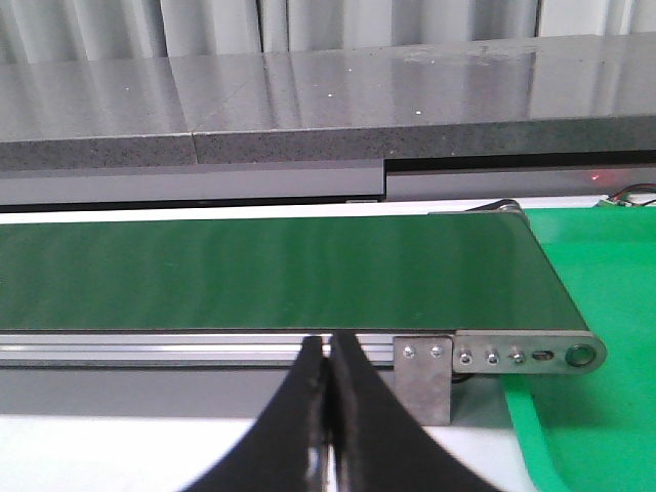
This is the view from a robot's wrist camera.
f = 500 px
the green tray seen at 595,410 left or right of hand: right
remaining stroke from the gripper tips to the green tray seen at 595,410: 6.3 inches
